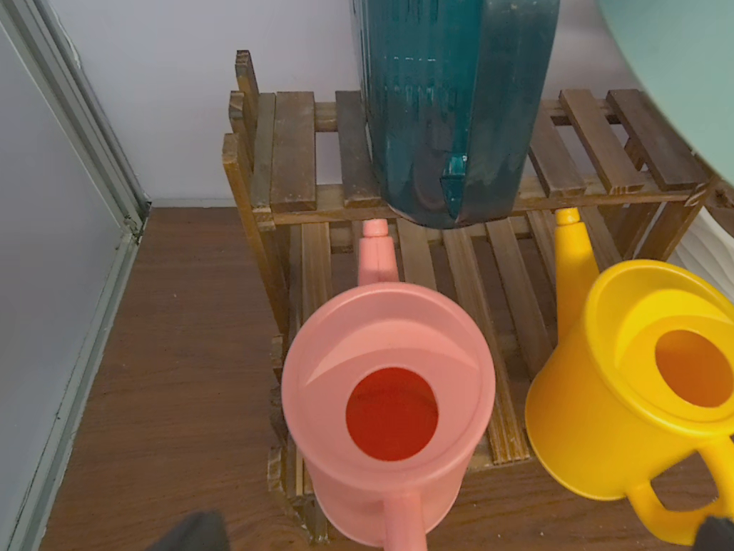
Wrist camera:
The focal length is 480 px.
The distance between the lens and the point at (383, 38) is 8 inches.
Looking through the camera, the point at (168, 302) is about 24 inches away.
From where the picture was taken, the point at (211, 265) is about 25 inches away.
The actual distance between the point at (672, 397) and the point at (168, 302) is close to 21 inches.
